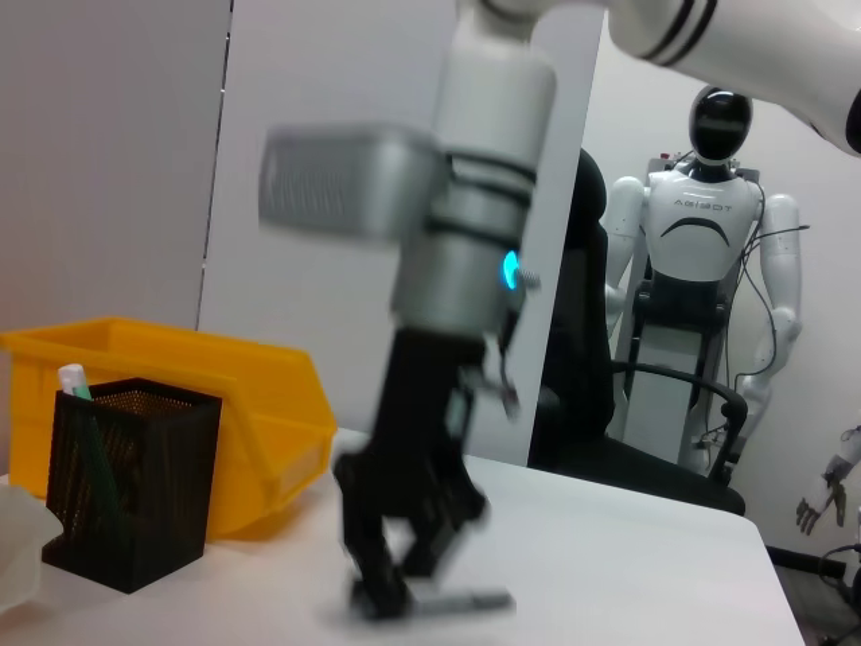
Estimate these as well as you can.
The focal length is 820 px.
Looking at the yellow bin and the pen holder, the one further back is the yellow bin.
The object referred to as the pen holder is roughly 13.8 centimeters long.
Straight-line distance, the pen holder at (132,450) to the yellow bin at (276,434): 20.4 centimeters.
